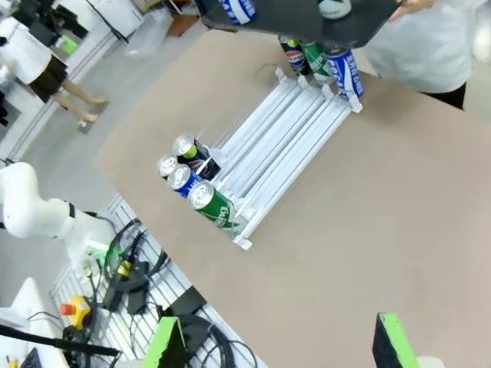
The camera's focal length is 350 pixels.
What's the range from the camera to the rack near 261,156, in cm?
Somewhere near 74.8cm.

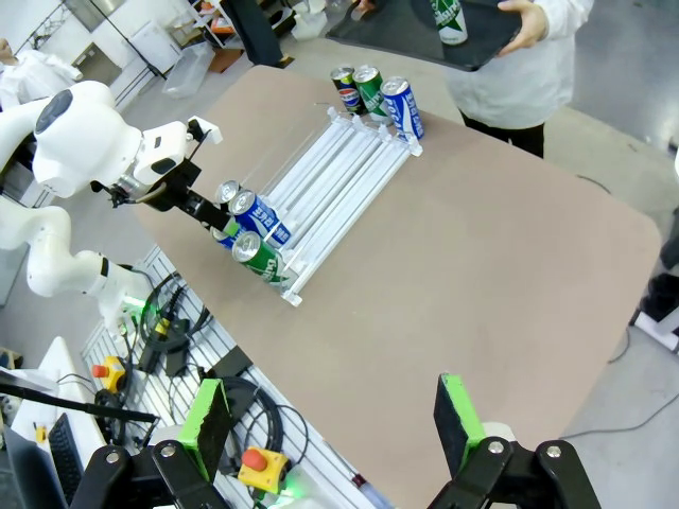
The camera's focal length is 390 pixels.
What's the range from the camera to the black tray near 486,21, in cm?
Somewhere near 55.0cm.

